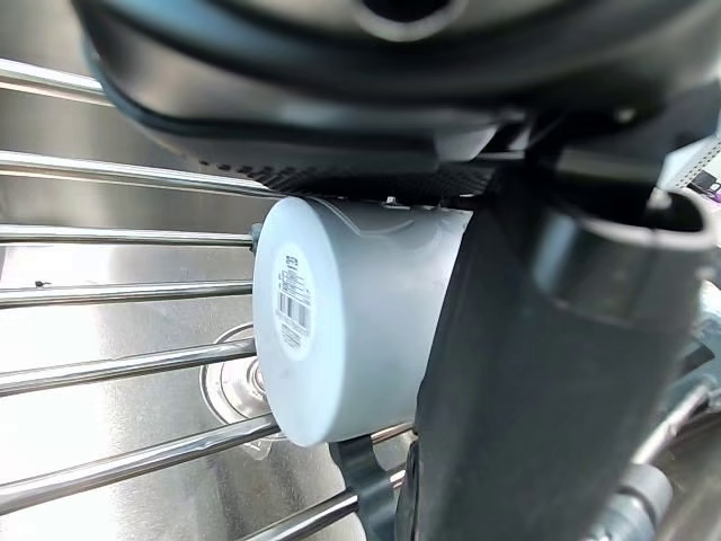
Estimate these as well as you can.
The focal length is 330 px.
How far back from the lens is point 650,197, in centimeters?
4.8 centimeters
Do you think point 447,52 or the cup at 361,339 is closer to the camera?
Point 447,52
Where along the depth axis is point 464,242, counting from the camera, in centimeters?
6.2 centimeters
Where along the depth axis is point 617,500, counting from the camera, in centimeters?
10.2 centimeters
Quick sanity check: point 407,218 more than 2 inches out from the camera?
Yes
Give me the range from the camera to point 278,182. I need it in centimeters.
7.3 centimeters
